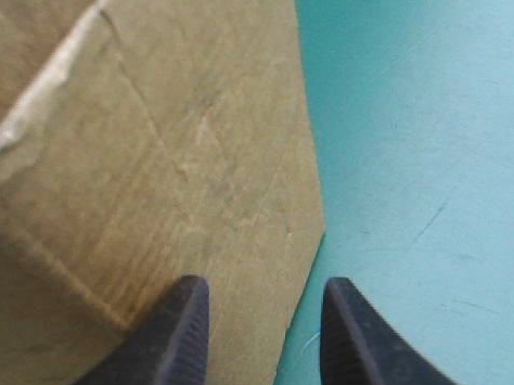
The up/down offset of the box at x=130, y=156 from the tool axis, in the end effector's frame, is 44 millimetres up.
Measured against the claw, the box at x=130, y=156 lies left.
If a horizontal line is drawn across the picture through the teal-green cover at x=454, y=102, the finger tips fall below it.
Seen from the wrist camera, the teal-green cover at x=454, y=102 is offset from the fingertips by 101 millimetres to the right.
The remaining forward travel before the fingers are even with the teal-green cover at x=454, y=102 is 175 millimetres.
